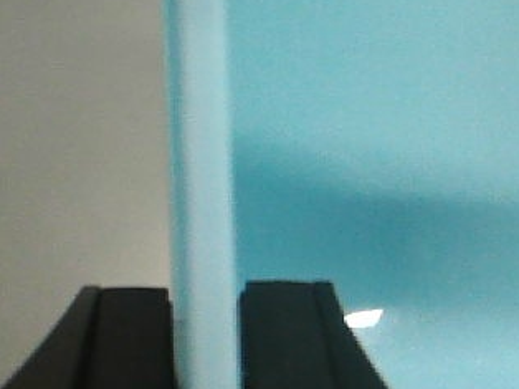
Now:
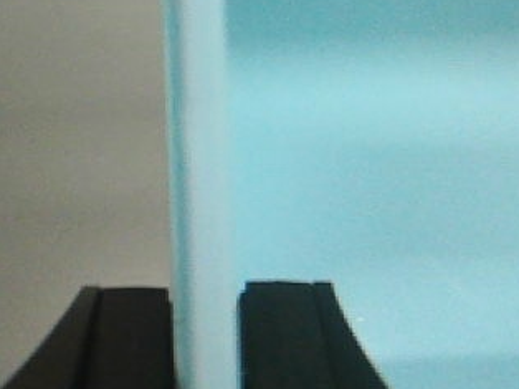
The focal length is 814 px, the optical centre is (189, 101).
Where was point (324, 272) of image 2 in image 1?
[326, 271]
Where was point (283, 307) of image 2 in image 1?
on the gripper
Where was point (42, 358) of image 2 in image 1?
on the gripper
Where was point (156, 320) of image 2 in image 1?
on the gripper
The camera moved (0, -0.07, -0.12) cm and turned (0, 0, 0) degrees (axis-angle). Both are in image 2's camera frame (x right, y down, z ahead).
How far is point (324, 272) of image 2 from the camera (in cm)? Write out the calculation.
Match in image 1: (326, 271)
Lens distortion: small
With the camera's turn undone = (326, 271) rotated by (0, 0, 0) degrees = (326, 271)
Parallax in x = 326 - 324 = 2 px, too small to triangulate
Depth ≈ 22.7 cm
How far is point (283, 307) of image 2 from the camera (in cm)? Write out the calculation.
Match in image 1: it moves with the camera, so can't triangulate
Depth ≈ 9.9 cm
